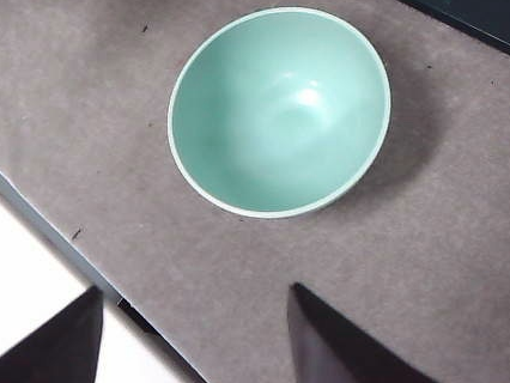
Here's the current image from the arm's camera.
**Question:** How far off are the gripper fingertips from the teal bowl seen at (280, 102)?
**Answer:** 9.3 inches

